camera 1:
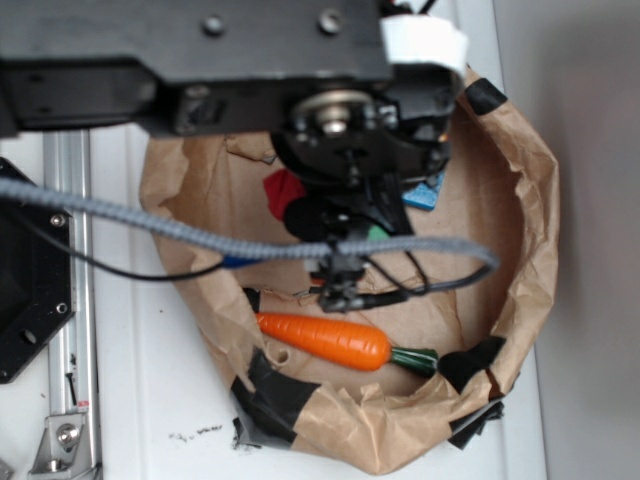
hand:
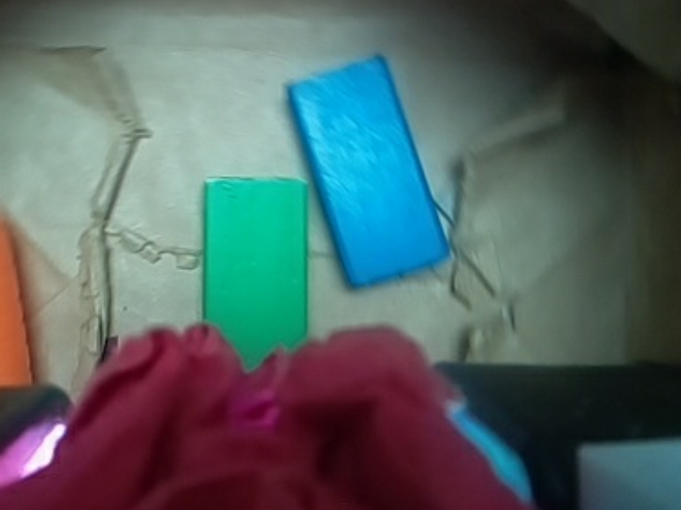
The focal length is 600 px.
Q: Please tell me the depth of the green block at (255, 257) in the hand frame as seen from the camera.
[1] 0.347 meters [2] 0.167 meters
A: 2
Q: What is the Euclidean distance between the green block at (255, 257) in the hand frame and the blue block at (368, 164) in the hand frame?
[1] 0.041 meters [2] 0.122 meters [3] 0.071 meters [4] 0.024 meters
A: 1
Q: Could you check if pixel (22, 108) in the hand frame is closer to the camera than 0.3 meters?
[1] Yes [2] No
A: 1
